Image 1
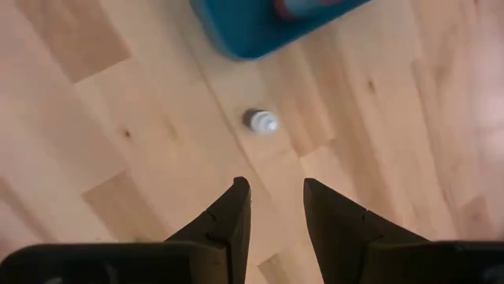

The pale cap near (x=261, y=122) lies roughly 9 centimeters from the fingertips.
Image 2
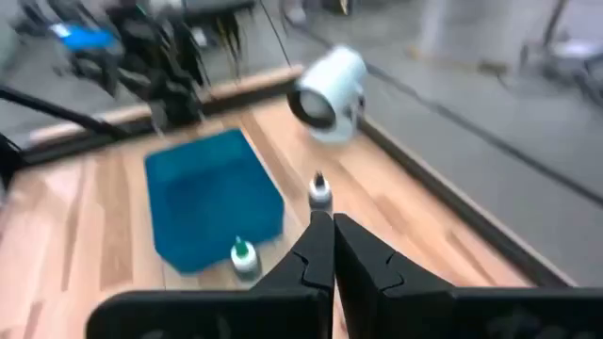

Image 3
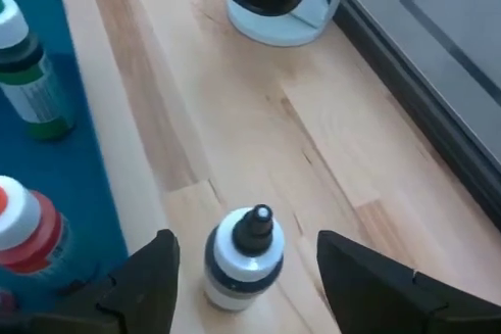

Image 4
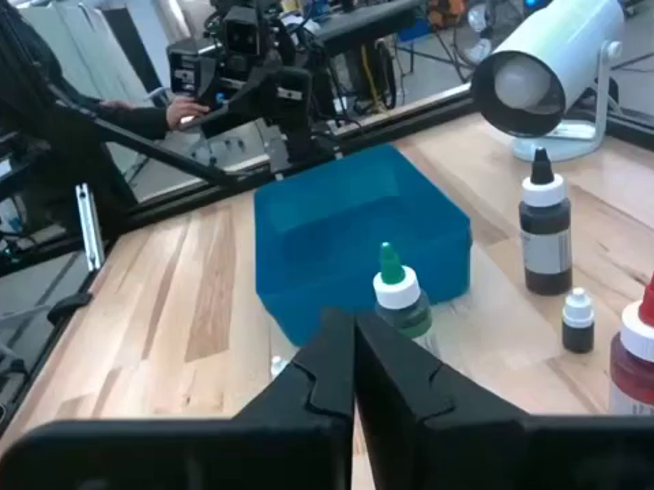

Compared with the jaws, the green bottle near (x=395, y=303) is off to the right.
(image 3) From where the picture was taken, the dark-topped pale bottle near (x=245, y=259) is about 12 centimeters away.
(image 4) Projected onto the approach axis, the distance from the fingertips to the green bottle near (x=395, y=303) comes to 14 centimeters.
